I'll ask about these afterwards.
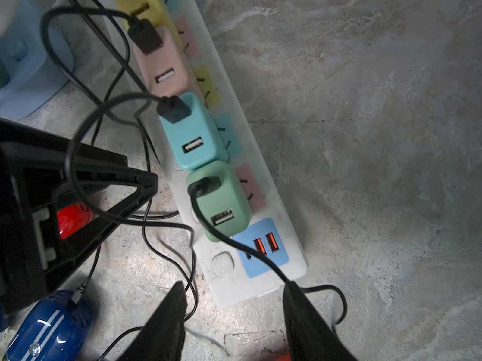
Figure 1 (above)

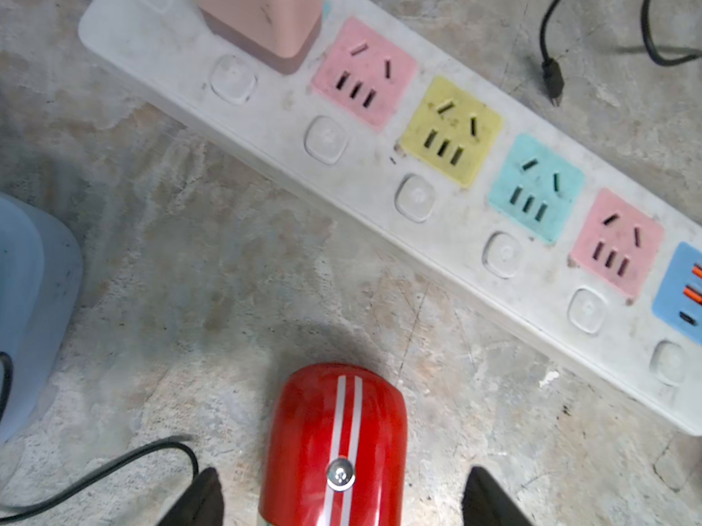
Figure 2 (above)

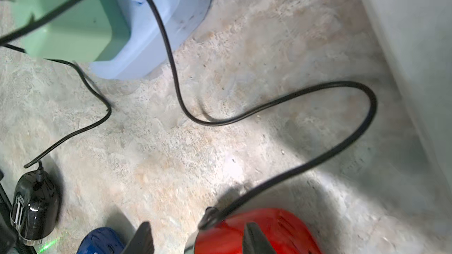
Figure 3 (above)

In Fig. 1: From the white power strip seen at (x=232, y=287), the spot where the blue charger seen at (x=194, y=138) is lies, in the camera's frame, 2 cm left, 10 cm up and 4 cm back.
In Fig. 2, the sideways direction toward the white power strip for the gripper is right.
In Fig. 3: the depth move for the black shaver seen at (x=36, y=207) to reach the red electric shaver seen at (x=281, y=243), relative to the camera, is closer
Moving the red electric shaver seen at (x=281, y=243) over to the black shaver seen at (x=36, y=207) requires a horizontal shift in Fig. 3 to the left.
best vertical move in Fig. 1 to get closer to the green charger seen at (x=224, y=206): up
